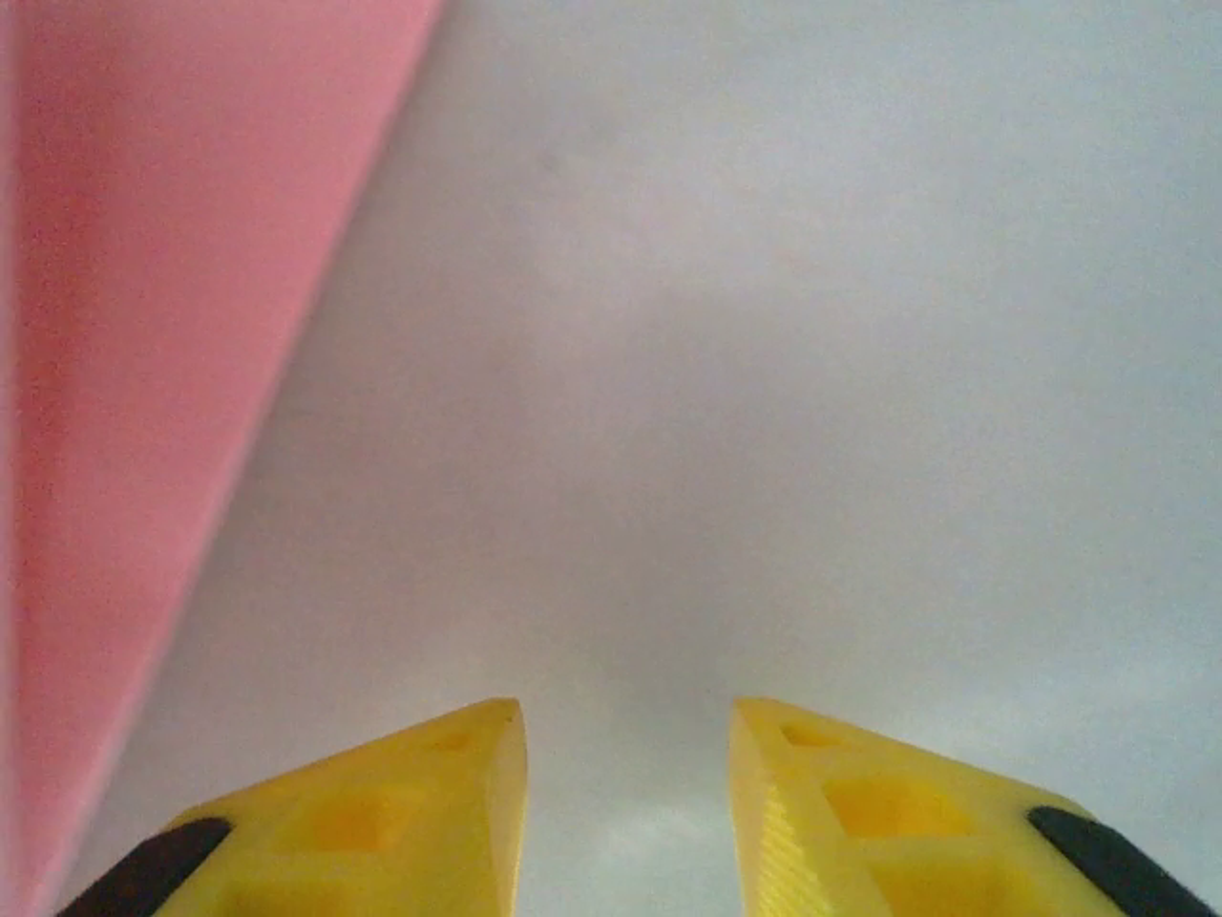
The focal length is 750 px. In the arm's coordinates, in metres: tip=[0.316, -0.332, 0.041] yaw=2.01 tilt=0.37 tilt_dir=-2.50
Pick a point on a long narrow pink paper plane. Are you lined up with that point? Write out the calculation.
Long narrow pink paper plane: at (201, 134)
Where the gripper would land: (635, 672)
Offset right in the image ≈ -0.065 m
Offset up in the image ≈ 0.083 m
Image right, in the arm's axes = (cos(yaw), sin(yaw)) = (cos(2.01), sin(2.01)) = (-0.425, 0.905)
Image up, in the arm's axes = (-sin(yaw), cos(yaw)) = (-0.905, -0.425)
Move = offset right × image right + offset up × image up = -0.065 × (-0.425, 0.905) + 0.083 × (-0.905, -0.425) = (-0.047, -0.094) m
New position = tip + move = (0.316, -0.332) + (-0.047, -0.094) = (0.269, -0.426) m
Length of the move = √((-0.047)² + (-0.094)²) = 0.105 m
Lined up (within 0.02 m)? 0.105 ≥ 0.02, so no
